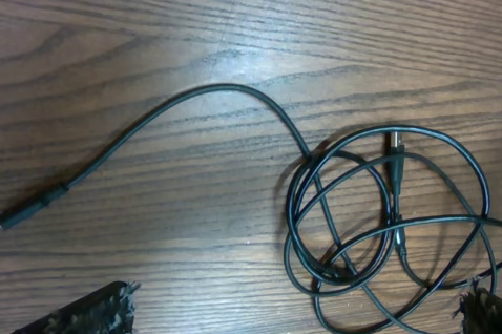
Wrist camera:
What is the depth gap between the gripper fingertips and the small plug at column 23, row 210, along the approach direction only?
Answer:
The approach-axis offset between the TCP and the small plug at column 23, row 210 is 8.6cm.
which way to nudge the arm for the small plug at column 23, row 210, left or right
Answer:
For alignment with the small plug at column 23, row 210, the direction of travel is left.
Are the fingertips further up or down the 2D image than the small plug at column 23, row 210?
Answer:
In the 2D image, the fingertips appear further down.
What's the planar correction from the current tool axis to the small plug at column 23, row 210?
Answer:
To line the gripper up with the small plug at column 23, row 210 in its own frame, it should move 15.0cm to the left and 2.1cm down.
